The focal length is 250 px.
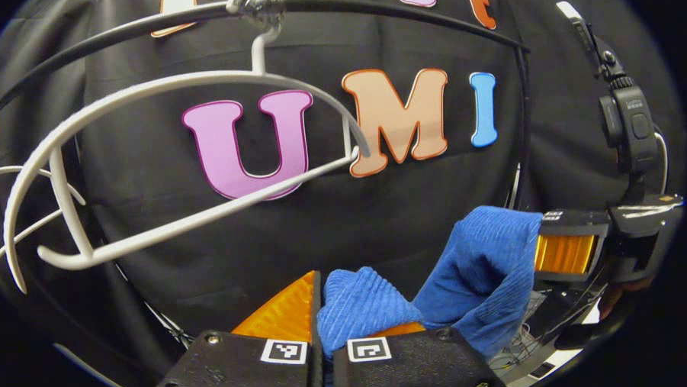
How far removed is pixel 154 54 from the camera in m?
0.359

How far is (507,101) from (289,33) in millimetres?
789

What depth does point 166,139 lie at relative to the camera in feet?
1.462

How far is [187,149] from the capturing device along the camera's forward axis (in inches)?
18.63

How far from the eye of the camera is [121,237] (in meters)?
0.438

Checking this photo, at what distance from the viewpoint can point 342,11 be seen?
0.160m

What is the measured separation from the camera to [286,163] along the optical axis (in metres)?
0.562

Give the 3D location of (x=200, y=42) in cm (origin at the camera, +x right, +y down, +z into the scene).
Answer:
(-32.8, -39.2, 39.0)

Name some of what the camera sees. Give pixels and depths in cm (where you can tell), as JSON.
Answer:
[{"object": "dark rail", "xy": [369, 7], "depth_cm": 16.4}, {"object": "white hanger", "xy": [171, 155]}, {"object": "blue knitted garment", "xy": [483, 271]}]

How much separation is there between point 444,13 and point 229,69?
718mm

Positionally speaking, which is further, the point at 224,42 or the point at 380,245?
the point at 380,245

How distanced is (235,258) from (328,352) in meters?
0.579

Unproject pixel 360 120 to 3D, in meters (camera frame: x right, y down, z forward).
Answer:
(0.043, -0.201, 0.567)

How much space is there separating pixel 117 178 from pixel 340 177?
0.581m

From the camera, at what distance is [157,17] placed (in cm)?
9.2

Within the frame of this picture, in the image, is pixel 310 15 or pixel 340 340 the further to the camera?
pixel 310 15

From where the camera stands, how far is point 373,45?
0.517 metres

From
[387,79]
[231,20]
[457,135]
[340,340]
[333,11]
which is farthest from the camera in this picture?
[457,135]
